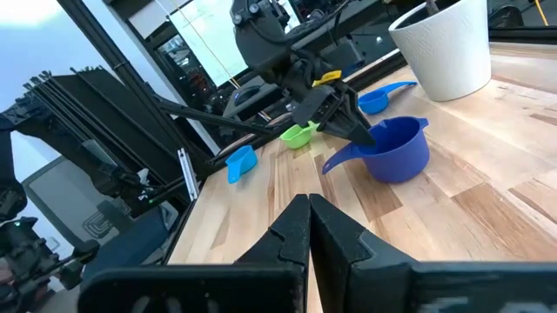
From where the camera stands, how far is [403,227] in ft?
0.99

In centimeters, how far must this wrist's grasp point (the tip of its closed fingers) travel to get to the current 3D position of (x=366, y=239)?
4.2

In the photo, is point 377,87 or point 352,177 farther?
point 377,87

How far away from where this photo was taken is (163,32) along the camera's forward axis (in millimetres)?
3412

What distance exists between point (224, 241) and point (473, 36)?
0.48 m

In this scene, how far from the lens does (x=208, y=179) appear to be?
31.19 inches

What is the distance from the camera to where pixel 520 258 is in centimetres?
21.6

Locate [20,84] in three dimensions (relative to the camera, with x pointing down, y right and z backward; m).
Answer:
(-0.651, -2.354, -2.509)

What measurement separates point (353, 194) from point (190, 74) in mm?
3527

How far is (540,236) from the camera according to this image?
0.22 metres

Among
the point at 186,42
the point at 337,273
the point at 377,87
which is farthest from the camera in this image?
the point at 186,42

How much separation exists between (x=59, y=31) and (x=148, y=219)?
226.5 cm

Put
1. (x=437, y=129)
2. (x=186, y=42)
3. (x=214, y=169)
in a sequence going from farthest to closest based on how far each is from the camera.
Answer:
(x=186, y=42), (x=214, y=169), (x=437, y=129)

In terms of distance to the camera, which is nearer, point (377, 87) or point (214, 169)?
point (377, 87)

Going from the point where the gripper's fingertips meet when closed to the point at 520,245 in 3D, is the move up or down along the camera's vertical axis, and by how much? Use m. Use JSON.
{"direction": "down", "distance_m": 0.052}

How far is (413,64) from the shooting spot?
1.489 feet

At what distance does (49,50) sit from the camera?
104.13 inches

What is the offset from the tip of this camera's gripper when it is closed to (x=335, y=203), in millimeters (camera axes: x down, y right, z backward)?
(45, 63, -287)

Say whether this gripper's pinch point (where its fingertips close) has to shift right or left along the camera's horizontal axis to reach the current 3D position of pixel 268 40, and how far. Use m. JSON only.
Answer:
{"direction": "left", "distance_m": 0.028}

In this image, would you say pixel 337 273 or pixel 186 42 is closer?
pixel 337 273

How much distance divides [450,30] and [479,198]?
0.795ft

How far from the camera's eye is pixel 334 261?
0.226ft

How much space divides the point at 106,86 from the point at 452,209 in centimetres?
338.9

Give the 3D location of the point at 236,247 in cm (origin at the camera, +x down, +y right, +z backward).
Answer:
(13.9, -7.3, -43.8)

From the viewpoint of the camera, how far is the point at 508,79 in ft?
1.37

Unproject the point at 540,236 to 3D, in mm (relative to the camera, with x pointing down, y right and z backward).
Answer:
(63, 203, -221)

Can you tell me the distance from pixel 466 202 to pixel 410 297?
0.984 ft
